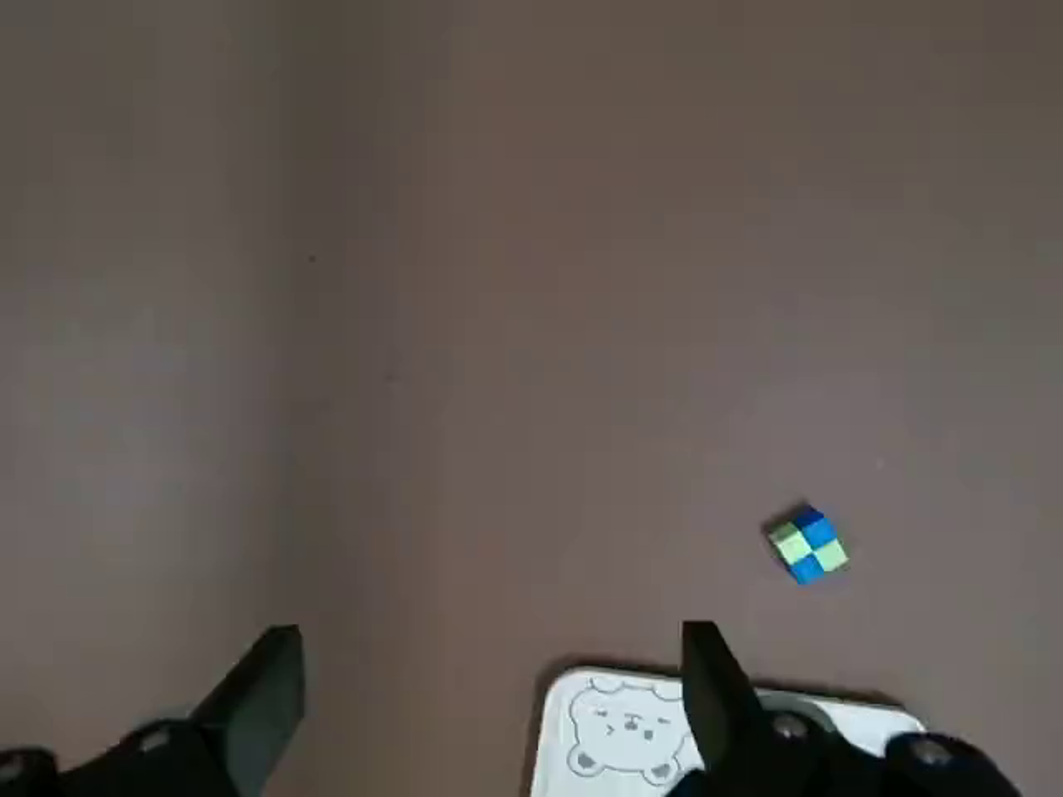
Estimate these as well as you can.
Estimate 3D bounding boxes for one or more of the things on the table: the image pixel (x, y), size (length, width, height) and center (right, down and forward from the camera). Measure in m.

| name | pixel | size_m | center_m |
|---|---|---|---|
| blue and green cube | [808, 543] | [0.046, 0.043, 0.018] | [0.206, 0.110, 0.480] |

